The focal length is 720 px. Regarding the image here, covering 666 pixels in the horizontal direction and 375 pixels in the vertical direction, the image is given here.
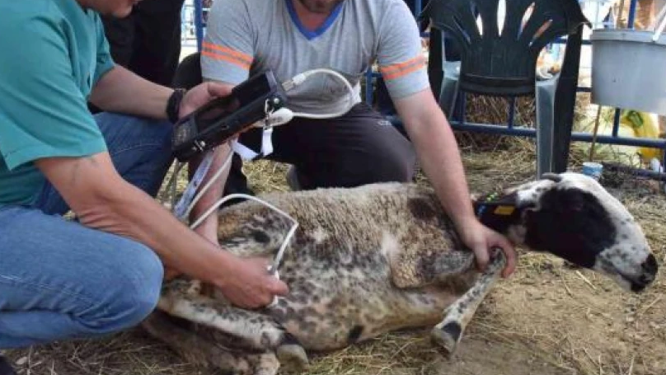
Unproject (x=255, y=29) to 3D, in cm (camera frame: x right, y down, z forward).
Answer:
(-34, -70, 314)

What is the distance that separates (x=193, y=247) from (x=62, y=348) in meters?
0.92

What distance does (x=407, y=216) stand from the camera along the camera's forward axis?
10.2ft

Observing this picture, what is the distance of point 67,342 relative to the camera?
9.20 feet

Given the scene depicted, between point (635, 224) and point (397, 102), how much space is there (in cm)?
114

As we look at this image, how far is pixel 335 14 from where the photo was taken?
10.5ft

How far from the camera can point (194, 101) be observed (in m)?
2.89

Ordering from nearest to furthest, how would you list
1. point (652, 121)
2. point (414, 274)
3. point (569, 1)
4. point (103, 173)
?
point (103, 173), point (414, 274), point (569, 1), point (652, 121)

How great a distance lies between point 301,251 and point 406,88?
0.88 m

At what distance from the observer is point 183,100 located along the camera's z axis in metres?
2.93

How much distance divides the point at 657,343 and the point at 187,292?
193cm

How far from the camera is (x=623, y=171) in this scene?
515 centimetres

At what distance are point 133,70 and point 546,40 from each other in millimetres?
2540

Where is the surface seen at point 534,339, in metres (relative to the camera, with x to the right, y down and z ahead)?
(0.83, 0.63, 3.01)

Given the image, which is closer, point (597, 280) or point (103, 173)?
point (103, 173)

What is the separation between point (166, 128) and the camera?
3.09 metres

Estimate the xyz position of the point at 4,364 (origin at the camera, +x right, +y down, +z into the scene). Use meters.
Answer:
(-1.16, 0.62, 2.52)

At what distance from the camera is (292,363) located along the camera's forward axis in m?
2.56

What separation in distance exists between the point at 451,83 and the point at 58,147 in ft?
10.3

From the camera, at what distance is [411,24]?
130 inches

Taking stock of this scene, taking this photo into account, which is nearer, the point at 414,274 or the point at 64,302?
the point at 64,302

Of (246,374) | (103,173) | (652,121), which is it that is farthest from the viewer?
(652,121)
